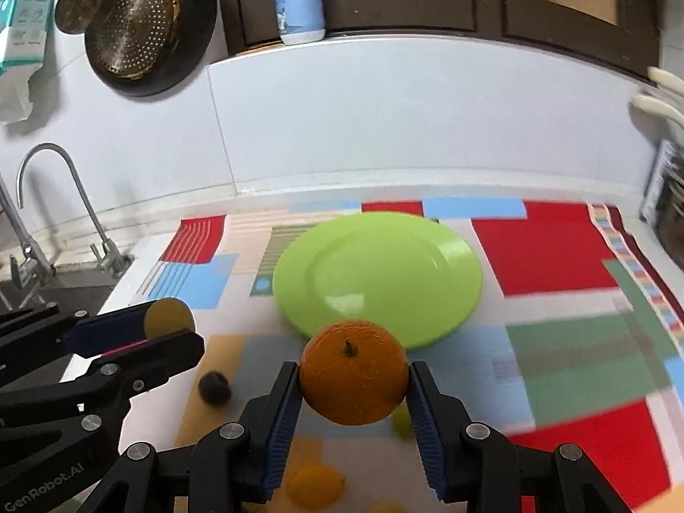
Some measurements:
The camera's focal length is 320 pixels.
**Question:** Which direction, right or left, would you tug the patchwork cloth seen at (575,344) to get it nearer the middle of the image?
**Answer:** left

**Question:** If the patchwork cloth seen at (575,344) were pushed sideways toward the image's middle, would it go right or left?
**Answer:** left

